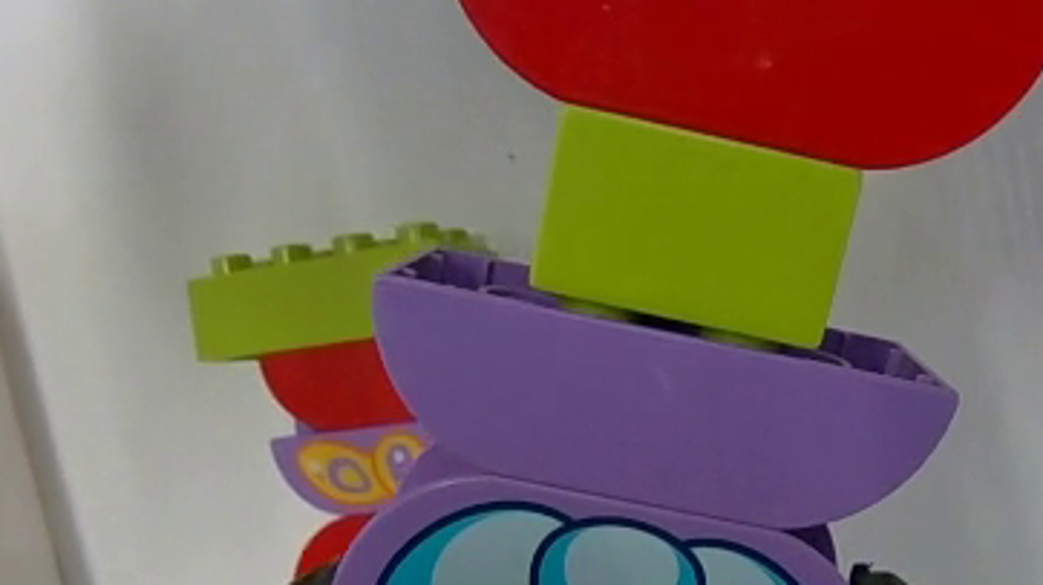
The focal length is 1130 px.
Prompt: Guess how far the yellow-green lego brick seen at (x=669, y=226) is from the lens.
A: 6.9 centimetres
B: 11.5 centimetres
Response: B

Prompt: How broad is the yellow-green lego brick seen at (x=669, y=226)?
Response: 1.8 centimetres

Prompt: Guess the length of the yellow-green lego brick seen at (x=669, y=226).
A: 3.1 centimetres
B: 8.6 centimetres
C: 5.1 centimetres
D: 14.5 centimetres
Response: A

